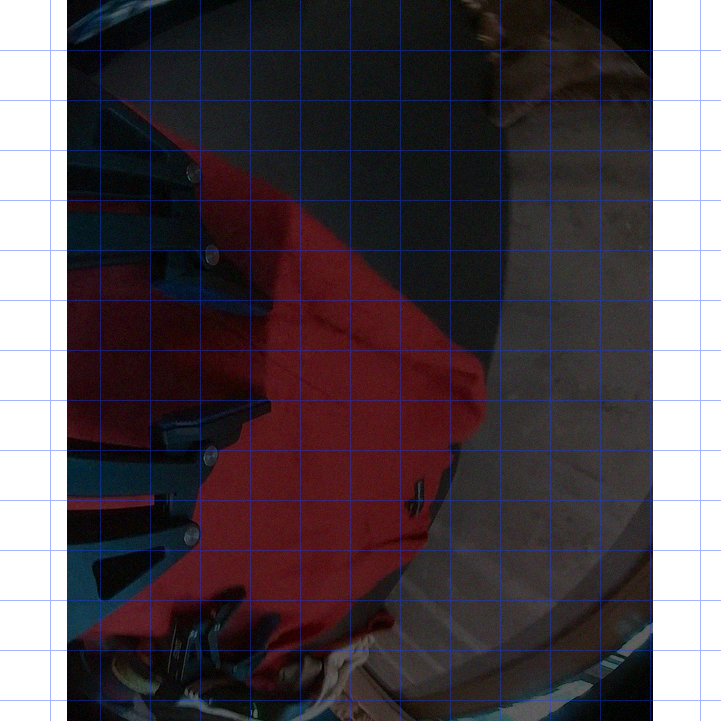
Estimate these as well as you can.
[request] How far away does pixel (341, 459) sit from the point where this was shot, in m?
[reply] 0.157
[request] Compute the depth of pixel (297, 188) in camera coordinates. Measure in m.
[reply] 0.125
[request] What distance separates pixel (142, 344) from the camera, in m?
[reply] 0.088
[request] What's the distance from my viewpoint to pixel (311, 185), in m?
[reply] 0.129
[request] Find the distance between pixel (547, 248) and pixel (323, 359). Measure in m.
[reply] 0.279
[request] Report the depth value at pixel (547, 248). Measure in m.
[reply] 0.228
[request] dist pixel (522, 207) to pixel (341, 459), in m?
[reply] 0.336
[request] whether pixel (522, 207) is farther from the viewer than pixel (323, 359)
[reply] Yes.
